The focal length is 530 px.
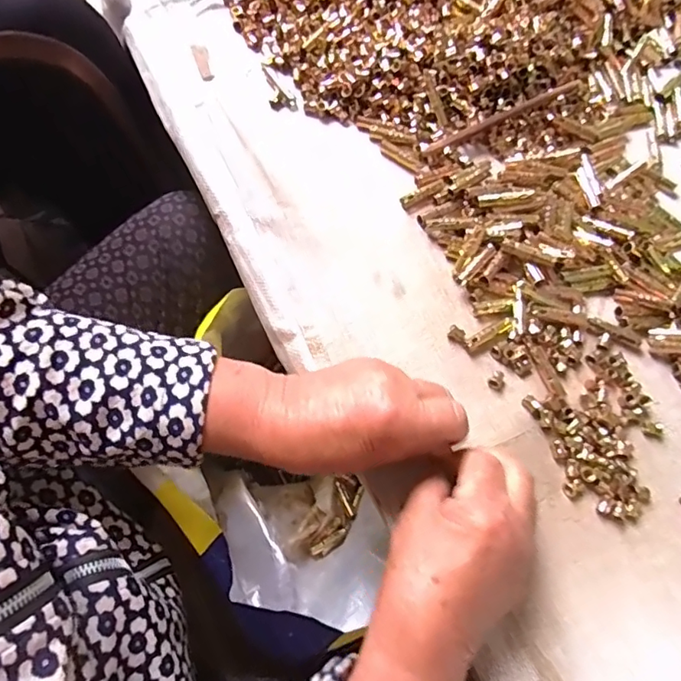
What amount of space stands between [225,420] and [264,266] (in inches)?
5.58

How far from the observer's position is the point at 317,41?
18.53 inches

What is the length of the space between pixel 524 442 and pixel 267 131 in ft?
1.03

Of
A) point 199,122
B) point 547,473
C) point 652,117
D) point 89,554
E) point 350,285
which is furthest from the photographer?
point 652,117

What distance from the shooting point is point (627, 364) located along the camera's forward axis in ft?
1.24

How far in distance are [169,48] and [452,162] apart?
268 millimetres

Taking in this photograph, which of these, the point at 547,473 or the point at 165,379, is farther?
the point at 547,473

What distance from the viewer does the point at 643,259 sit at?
403mm

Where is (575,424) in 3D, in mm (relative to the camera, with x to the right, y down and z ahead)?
(159, 57, 358)

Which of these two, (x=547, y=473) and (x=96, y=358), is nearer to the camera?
(x=96, y=358)

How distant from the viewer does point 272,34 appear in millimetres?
474

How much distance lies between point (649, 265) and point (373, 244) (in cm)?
21.1

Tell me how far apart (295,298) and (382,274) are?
0.07 metres

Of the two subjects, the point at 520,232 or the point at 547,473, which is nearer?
the point at 547,473

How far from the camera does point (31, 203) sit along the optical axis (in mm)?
764

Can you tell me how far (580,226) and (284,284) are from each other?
0.24 meters

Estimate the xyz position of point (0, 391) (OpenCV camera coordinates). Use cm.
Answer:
(-17.7, 2.6, 27.4)

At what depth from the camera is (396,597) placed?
26.4 centimetres

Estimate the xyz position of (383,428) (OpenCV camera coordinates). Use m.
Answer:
(0.023, 0.047, 0.282)

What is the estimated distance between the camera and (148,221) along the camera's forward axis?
1.524ft

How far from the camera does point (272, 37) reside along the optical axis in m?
0.47

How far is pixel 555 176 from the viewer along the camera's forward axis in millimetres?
436

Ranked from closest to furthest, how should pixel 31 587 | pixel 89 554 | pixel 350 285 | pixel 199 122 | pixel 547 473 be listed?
pixel 31 587, pixel 89 554, pixel 547 473, pixel 350 285, pixel 199 122
